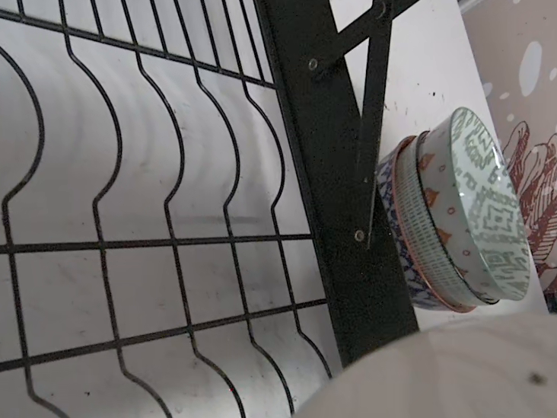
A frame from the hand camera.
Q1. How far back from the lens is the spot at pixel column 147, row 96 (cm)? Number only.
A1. 26.2

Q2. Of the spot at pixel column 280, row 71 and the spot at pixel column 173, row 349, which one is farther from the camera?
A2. spot at pixel column 280, row 71

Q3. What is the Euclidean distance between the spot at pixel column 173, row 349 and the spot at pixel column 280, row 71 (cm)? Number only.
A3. 17.8

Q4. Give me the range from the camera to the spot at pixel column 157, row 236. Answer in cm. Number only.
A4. 23.5

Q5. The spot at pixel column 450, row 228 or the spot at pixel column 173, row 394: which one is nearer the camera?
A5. spot at pixel column 173, row 394

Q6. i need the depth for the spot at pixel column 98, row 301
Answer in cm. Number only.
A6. 20.3

